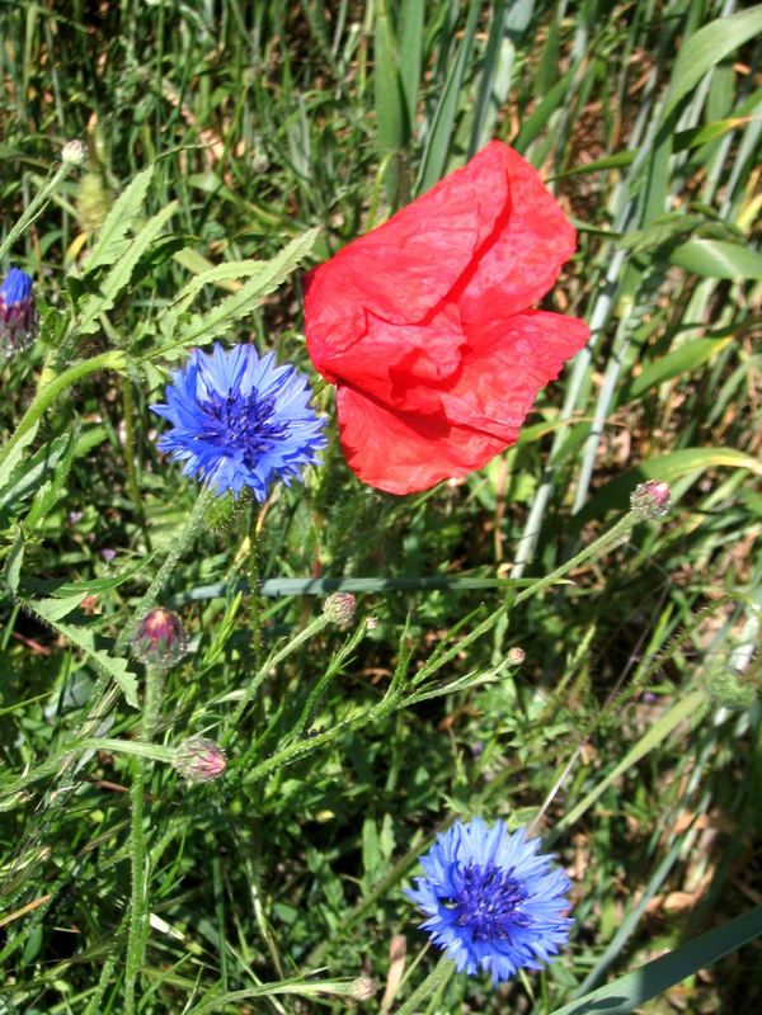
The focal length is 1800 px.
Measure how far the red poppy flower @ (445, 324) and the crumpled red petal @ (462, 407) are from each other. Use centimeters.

I get 2.2 cm.

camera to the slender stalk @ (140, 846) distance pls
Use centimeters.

Roughly 37.2 cm from the viewpoint.

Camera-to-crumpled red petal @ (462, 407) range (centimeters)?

Maybe 43.5 cm.

